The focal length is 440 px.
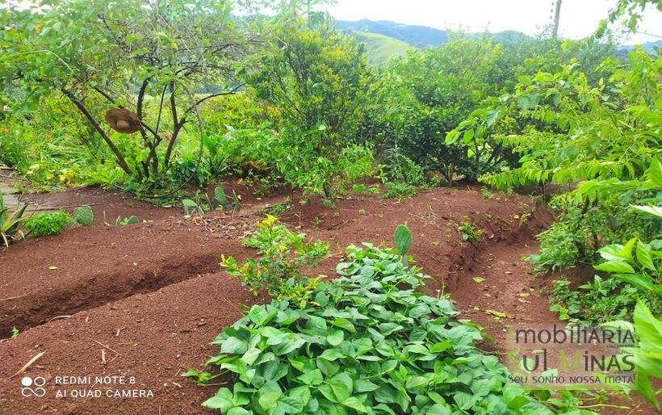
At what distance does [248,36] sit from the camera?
199 inches

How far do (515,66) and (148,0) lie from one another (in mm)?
4983

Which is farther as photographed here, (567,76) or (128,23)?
(128,23)

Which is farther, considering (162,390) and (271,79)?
(271,79)

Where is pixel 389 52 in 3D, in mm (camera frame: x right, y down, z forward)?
(2538, -6705, 19234)

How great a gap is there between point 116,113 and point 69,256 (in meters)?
2.36

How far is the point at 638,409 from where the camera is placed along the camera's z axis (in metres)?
1.84

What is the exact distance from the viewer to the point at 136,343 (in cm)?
216

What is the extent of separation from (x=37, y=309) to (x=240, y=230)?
163 centimetres

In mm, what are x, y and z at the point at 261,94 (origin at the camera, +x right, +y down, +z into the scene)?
(-725, -1182, 4656)

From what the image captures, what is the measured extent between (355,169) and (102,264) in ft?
8.96

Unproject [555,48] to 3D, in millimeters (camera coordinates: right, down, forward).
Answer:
(3388, -2399, 6707)

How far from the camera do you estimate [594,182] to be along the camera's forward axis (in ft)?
3.80

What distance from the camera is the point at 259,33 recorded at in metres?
5.03

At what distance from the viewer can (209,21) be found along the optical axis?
4.76 m

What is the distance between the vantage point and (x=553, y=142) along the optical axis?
3.28m

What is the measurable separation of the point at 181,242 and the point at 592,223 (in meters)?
3.16

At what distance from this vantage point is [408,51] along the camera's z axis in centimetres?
670

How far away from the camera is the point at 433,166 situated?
643cm

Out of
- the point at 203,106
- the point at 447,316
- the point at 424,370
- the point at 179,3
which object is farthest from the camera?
the point at 203,106

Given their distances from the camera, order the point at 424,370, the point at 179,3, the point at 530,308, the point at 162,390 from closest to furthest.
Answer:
1. the point at 162,390
2. the point at 424,370
3. the point at 530,308
4. the point at 179,3

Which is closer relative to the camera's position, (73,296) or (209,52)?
(73,296)

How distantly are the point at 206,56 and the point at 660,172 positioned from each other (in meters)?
4.54
